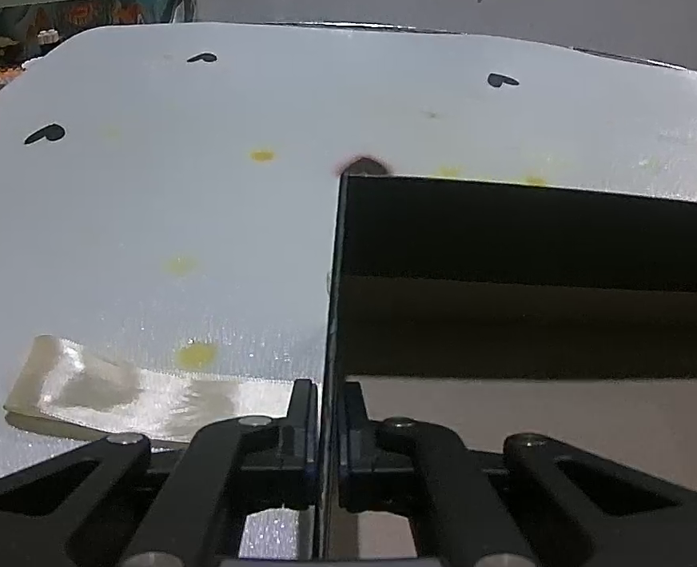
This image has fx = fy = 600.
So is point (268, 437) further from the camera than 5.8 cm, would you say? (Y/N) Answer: Y
